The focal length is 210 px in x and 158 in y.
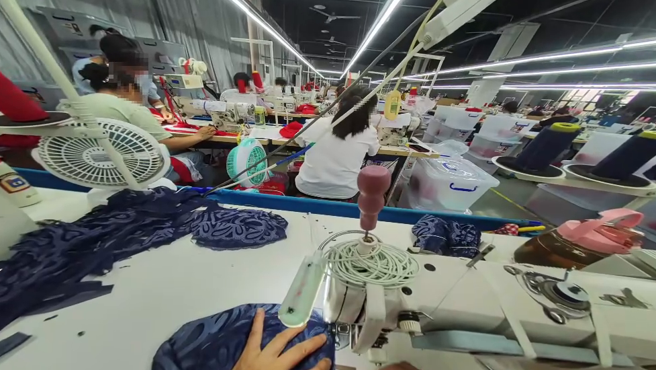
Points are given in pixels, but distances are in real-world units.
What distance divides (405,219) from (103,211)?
0.79 m

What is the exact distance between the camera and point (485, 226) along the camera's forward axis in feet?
2.32

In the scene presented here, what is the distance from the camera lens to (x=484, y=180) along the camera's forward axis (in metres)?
1.36

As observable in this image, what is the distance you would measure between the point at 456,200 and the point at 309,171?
106.3 centimetres

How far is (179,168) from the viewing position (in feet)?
4.31

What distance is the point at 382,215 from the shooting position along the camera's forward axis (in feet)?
2.16

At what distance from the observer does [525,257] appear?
1.634 feet

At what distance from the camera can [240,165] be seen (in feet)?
3.39

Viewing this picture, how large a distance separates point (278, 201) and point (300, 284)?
54.6 cm

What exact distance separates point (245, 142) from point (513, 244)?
120.5 centimetres

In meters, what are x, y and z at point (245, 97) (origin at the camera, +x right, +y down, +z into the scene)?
(-0.559, -0.777, 1.483)

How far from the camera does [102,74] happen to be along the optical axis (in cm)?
99.8

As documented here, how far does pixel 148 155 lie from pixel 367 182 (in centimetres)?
62.0

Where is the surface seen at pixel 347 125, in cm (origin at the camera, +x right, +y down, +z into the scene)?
(8.3, -34.0, 94.7)

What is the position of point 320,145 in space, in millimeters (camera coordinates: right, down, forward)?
(-36, -247, 1025)

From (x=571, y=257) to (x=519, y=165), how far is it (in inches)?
10.95

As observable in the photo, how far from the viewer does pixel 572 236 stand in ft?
1.33

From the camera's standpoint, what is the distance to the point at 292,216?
22.22 inches
